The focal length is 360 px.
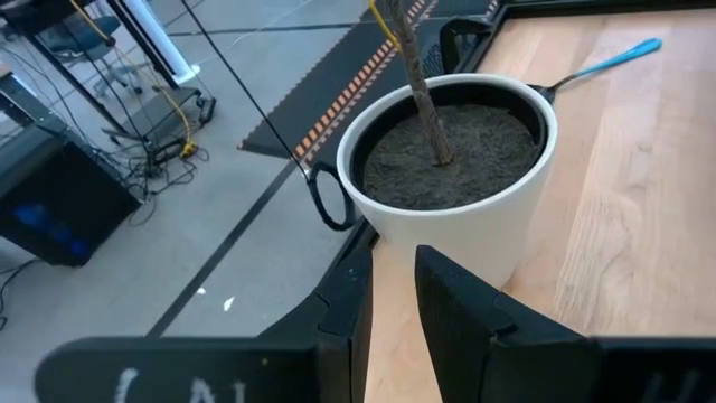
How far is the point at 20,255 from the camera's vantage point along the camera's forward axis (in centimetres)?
205.9

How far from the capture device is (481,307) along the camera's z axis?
6.8 cm

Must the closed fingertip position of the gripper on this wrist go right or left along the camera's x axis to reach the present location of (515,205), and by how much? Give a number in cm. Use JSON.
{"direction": "right", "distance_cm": 7.0}

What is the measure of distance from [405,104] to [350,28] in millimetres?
2788

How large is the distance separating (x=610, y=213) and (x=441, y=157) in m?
0.19

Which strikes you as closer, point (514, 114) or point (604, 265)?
point (514, 114)

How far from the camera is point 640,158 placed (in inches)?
13.02

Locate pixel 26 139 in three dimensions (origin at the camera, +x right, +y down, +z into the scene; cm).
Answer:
(-152.9, -30.0, 163.8)

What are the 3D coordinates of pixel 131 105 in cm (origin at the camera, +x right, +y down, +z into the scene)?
(-187.0, -80.9, 292.4)

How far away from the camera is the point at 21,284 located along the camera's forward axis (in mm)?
1898

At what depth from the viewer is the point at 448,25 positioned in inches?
21.15

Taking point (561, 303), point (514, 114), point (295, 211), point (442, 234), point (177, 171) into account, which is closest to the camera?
point (442, 234)

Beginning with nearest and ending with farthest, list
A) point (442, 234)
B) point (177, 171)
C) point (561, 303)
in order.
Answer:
1. point (442, 234)
2. point (561, 303)
3. point (177, 171)

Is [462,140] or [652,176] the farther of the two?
[652,176]

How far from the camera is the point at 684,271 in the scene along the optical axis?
0.26 m

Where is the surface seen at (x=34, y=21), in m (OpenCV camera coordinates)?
(-1.687, -0.946, 1.856)

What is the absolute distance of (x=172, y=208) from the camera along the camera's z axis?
1947 millimetres

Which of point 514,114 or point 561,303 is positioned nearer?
point 514,114

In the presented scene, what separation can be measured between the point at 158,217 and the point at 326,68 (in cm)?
139.0

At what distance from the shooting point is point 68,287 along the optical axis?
5.833 feet

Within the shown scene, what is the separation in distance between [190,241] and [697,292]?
182.4cm

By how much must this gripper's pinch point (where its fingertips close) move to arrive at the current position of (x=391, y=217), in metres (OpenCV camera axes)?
(0.006, -0.012, 0.084)

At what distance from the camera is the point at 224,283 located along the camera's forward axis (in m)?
1.50

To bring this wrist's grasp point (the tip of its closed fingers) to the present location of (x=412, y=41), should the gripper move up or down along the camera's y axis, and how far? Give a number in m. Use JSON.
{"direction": "up", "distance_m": 0.096}

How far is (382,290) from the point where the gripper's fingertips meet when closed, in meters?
0.22

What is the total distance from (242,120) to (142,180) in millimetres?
707

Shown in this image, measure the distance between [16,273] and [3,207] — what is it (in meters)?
0.66
